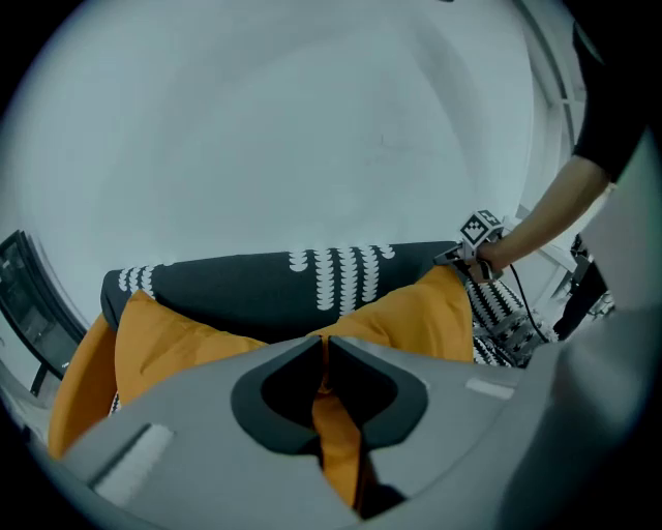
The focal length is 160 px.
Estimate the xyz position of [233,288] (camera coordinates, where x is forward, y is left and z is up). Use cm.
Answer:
(35.4, 24.8, -5.8)

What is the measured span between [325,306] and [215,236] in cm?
35.0

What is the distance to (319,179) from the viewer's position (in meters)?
0.348

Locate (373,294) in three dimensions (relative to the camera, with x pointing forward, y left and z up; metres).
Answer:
(0.466, -0.129, -0.090)

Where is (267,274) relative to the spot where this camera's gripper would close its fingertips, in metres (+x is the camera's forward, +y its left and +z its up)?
(0.264, 0.170, 0.030)

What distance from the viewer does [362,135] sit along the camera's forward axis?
1.024 ft

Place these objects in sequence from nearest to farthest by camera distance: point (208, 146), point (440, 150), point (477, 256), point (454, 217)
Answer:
1. point (208, 146)
2. point (477, 256)
3. point (440, 150)
4. point (454, 217)

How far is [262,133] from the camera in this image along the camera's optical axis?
0.853 ft

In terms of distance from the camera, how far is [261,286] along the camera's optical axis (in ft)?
1.219

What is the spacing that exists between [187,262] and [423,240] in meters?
0.760

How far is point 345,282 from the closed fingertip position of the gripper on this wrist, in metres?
0.321

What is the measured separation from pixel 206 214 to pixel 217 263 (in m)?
0.125

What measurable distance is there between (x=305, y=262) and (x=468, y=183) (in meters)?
0.681

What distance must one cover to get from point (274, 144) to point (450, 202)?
60.1cm

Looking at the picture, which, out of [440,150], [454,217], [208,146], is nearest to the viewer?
[208,146]

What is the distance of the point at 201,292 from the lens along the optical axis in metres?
0.331

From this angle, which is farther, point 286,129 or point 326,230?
point 326,230

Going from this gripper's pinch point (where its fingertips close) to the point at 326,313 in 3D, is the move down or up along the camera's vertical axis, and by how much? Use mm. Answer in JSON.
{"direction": "down", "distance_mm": 86}

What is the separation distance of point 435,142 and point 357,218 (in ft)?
1.171

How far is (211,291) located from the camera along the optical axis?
33.9 cm

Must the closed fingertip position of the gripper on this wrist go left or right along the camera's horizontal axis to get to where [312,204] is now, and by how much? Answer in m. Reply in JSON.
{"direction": "left", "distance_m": 0.056}

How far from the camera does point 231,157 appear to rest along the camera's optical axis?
10.54 inches

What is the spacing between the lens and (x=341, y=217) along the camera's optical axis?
413 millimetres

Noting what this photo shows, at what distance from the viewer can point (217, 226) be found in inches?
13.07

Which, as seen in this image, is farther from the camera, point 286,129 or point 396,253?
point 396,253

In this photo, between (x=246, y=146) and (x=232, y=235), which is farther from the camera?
(x=232, y=235)

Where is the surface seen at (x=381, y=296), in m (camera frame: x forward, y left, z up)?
(0.477, -0.157, -0.099)
